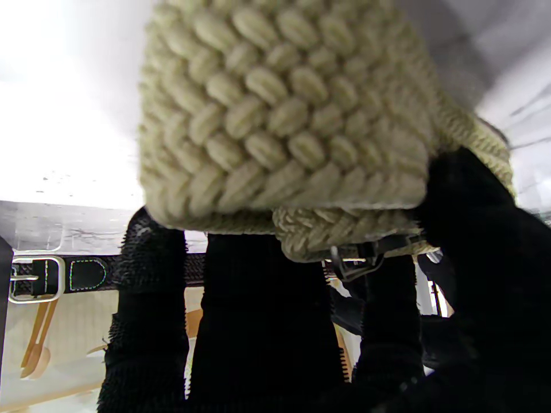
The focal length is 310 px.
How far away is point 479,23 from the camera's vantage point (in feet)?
0.20

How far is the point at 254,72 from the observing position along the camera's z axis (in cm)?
5.3

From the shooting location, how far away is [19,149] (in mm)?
100

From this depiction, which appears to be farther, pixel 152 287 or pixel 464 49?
pixel 152 287

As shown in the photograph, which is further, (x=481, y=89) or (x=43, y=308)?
(x=43, y=308)

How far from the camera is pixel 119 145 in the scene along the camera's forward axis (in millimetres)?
102

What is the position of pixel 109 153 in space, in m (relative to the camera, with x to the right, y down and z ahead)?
(-0.054, -0.018, 0.107)

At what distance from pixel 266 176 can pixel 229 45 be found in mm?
22

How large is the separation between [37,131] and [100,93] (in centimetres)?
2.9

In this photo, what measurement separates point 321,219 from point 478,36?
0.170 ft

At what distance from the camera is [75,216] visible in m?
0.18

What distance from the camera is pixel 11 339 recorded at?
0.49 m

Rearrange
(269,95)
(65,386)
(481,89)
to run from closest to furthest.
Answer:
1. (269,95)
2. (481,89)
3. (65,386)

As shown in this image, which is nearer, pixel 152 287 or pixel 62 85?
pixel 62 85

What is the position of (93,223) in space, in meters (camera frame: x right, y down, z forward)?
(-0.107, 0.010, 0.192)

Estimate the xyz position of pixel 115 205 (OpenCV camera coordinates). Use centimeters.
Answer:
(-8.0, 0.0, 16.2)

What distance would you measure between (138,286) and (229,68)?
0.08 m

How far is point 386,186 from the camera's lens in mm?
61

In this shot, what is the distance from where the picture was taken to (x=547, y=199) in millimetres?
226

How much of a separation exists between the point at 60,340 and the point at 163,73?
0.63 metres

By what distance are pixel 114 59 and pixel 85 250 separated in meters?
0.26

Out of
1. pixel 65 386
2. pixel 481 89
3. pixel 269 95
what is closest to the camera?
pixel 269 95

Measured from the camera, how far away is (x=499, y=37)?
6.5 cm
